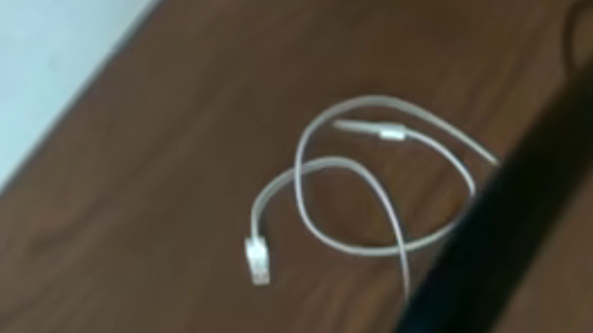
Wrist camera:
The camera sees the surface at [381, 175] at a depth of 51.1 centimeters.
Measured from the camera, the surface at [537, 62] is 50.4 centimeters away.
The range from the camera to the surface at [256, 69] is 58.1 centimeters.
From the camera's viewpoint, the closer of the surface at [91, 30] and the surface at [222, 293] is the surface at [222, 293].
Measured in 3D, the distance from the surface at [256, 69] to the surface at [381, 175] is 14.1 centimeters.
From the lens, the surface at [551, 268] is about 45.2 centimeters away.
